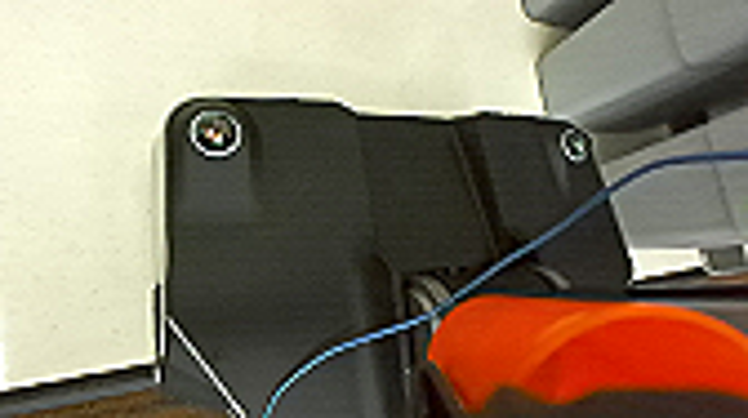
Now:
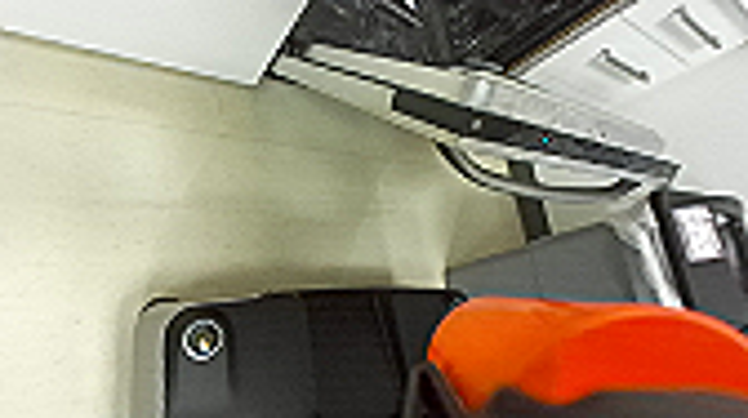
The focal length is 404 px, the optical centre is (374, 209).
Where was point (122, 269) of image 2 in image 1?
[156, 107]
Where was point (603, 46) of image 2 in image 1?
out of view
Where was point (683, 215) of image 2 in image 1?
out of view
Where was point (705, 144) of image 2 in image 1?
out of view
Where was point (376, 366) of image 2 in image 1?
[453, 205]
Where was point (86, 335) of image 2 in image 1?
[123, 175]
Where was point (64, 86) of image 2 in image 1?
out of view
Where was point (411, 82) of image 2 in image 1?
out of view
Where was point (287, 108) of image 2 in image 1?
out of view
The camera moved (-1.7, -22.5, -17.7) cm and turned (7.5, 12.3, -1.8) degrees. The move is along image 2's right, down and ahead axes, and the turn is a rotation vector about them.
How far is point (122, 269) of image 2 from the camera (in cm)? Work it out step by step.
Match in image 1: (156, 107)
Lens distortion: small
Without the rotation = (156, 107) rotated by (-7.5, -12.3, 1.8) degrees = (39, 142)
Disparity in y = 142 - 269 = -127 px
Pixels from centre = 142 - 209 = -67 px
Depth = (focal length × move down - pixels from centre × move ahead) / disparity = (404 × (-22.5) - (-67) × (-17.7)) / (-127) = (-9090 - 1185.9) / (-127) = -10275.9 / (-127) = 80.9 cm
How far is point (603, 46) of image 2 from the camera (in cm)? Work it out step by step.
Match in image 1: out of view, so can't triangulate
Depth ≈ 101.0 cm
